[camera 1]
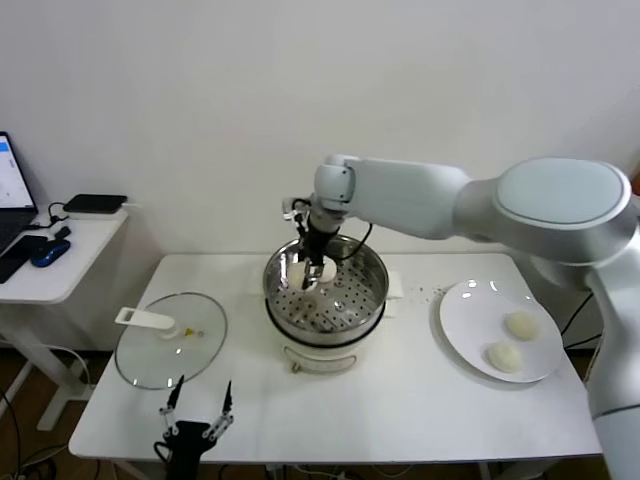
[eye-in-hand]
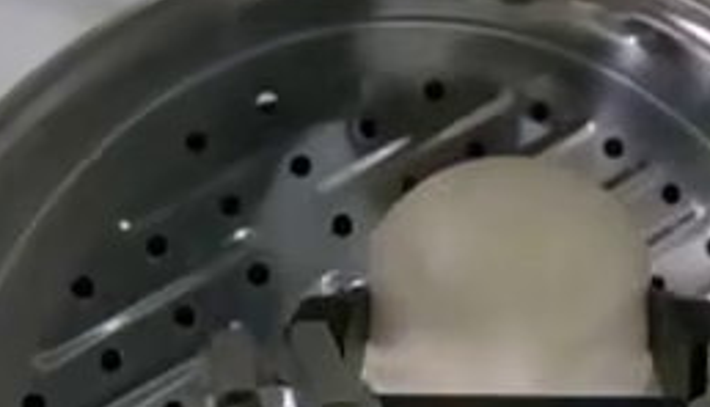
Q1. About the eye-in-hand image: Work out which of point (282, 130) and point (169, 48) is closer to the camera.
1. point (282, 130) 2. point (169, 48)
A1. 2. point (169, 48)

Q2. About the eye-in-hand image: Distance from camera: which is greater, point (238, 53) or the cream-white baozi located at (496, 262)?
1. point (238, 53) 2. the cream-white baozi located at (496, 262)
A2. 1. point (238, 53)

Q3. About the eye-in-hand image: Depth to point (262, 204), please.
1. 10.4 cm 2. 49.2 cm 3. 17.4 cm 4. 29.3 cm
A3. 4. 29.3 cm

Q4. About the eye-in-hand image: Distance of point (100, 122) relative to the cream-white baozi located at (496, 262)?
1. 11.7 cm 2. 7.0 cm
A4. 1. 11.7 cm

